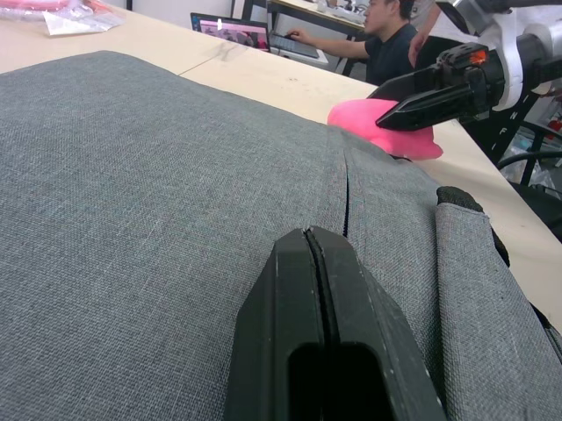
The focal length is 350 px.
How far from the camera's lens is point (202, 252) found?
0.103 metres

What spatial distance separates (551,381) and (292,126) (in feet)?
0.527

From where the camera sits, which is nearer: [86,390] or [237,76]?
[86,390]

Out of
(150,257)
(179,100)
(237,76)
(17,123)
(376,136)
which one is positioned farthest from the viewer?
(237,76)

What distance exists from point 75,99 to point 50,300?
0.115 m

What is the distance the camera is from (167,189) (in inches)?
4.76

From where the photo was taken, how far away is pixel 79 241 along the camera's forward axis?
0.097m

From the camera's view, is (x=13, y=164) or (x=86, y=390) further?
(x=13, y=164)

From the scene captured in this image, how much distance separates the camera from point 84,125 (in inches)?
5.54

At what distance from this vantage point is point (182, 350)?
0.080 meters

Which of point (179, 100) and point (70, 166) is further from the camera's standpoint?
point (179, 100)

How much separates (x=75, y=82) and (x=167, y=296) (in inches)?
5.92

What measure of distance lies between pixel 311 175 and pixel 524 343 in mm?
93

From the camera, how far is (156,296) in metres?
0.089

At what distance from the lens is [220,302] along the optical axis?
0.299 feet

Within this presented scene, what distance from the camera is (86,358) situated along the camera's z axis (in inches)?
2.96

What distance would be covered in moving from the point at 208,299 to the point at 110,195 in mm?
51

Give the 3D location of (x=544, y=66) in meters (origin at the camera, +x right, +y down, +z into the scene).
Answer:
(0.201, -0.111, 0.256)

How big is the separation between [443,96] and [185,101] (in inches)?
7.82

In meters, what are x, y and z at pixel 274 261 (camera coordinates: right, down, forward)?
(-0.001, 0.011, 0.075)

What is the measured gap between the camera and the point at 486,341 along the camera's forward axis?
89 mm

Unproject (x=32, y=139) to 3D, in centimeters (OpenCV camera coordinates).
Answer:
(-9.0, -2.7, 12.6)

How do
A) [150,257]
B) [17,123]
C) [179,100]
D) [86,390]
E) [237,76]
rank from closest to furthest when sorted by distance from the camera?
[86,390]
[150,257]
[17,123]
[179,100]
[237,76]
